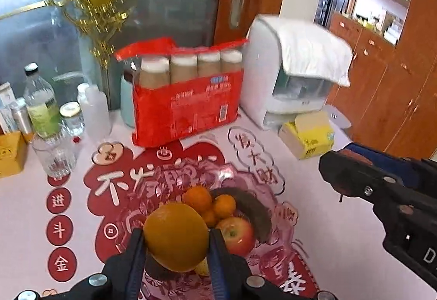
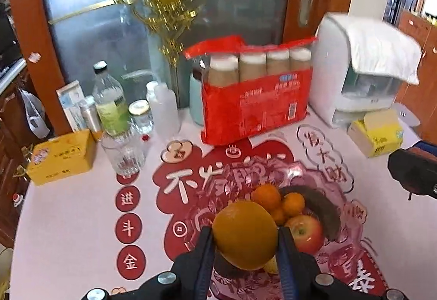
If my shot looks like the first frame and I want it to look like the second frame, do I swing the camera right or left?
left
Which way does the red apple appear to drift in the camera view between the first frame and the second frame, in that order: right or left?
right
